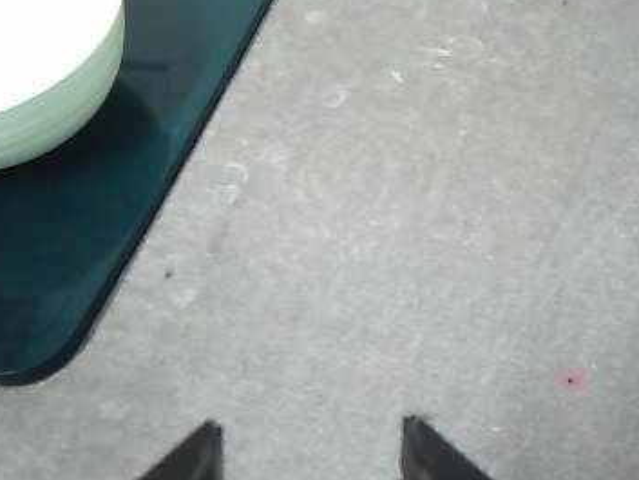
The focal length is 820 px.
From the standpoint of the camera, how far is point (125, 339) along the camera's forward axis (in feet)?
1.018

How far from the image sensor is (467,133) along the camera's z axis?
362mm

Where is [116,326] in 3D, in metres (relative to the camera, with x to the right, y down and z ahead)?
(-0.078, 0.033, 0.314)

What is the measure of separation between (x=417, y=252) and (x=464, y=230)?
2.2cm

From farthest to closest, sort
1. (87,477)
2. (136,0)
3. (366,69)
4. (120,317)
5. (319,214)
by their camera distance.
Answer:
(136,0)
(366,69)
(319,214)
(120,317)
(87,477)

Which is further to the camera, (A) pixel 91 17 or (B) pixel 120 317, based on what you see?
(A) pixel 91 17

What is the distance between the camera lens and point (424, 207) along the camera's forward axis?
1.112ft

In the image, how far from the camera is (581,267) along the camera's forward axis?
318 millimetres

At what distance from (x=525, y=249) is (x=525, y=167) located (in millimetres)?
42

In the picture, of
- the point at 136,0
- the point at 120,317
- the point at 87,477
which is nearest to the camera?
the point at 87,477

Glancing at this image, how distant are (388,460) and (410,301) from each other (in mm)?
64

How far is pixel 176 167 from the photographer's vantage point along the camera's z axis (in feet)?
1.166

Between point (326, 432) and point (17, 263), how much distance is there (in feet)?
0.471

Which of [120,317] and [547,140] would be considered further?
[547,140]

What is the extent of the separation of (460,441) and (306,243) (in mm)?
100

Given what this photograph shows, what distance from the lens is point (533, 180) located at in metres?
0.344

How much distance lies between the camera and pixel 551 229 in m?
0.329

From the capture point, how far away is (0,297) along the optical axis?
0.319 metres

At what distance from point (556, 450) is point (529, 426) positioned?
0.45 inches

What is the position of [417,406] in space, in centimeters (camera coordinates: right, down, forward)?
(3.4, 5.9, 28.8)

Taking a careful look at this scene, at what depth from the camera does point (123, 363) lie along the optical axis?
0.305 meters

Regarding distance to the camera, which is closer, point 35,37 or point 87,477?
point 87,477

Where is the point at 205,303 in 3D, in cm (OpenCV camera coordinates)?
(-4.4, 2.5, 31.8)
